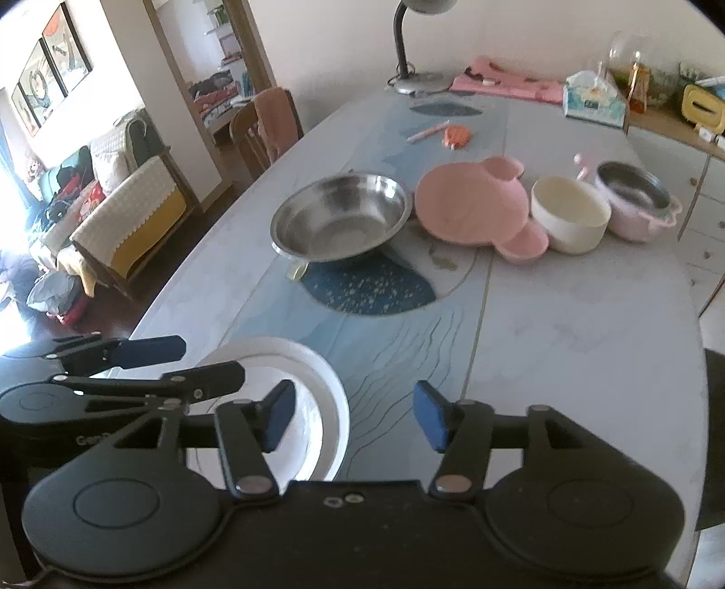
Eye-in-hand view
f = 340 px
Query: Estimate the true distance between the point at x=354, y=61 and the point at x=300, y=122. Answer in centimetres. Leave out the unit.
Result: 36.1
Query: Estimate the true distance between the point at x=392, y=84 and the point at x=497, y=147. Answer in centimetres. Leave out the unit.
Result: 52.3
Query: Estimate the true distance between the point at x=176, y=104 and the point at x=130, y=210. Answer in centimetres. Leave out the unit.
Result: 81.0
